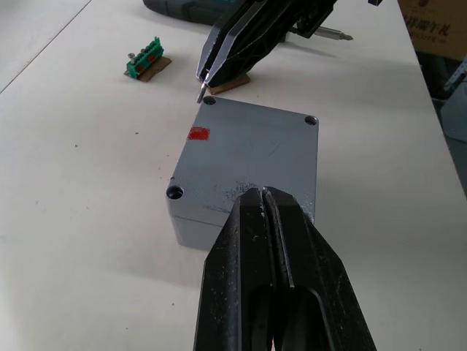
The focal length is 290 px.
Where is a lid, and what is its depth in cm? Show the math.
Pixel: (248, 150)
Endpoints: (181, 154), (315, 180)
Size in the image = √((315 − 181)² + (180 − 154)²) = 136 px
Real size ≈ 7.2 cm
Distance = focal length × real size / size in the image = 290 × 7.2 / 136 = 15.4 cm
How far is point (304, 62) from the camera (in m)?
0.306
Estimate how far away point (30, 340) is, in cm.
14.6
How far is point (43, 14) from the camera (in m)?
0.322
